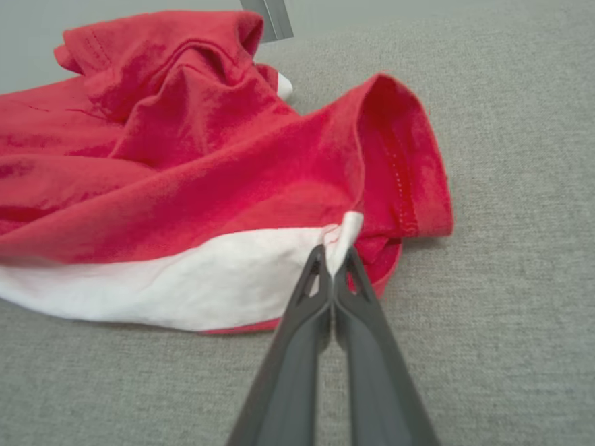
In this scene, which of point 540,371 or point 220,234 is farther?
point 220,234

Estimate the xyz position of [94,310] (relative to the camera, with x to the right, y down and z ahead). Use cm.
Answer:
(-8.6, 3.8, 14.7)

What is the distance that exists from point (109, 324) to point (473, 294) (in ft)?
0.514

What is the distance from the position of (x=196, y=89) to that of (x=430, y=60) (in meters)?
0.160

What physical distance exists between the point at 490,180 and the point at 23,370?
0.231 m

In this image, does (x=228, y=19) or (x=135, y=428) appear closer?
(x=135, y=428)

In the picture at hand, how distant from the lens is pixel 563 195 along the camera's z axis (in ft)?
0.432

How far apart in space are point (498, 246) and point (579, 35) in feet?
0.601

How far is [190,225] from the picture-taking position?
147 millimetres

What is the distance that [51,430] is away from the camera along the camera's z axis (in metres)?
0.136

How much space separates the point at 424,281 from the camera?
127 millimetres

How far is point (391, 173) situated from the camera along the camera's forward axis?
0.408 ft

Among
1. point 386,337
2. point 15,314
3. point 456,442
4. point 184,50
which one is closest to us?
point 386,337

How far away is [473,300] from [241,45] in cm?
15.6

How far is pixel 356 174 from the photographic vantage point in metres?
0.116

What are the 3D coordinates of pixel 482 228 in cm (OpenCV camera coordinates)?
(7.7, 0.2, 13.3)

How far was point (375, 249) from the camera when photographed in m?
0.129

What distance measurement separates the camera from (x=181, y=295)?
5.28 inches

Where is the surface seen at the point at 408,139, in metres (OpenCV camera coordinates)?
(0.041, -0.031, 0.120)

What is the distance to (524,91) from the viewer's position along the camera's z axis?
0.176 m

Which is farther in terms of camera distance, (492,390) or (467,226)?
(467,226)

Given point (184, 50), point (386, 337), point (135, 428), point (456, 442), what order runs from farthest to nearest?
point (184, 50) → point (135, 428) → point (456, 442) → point (386, 337)
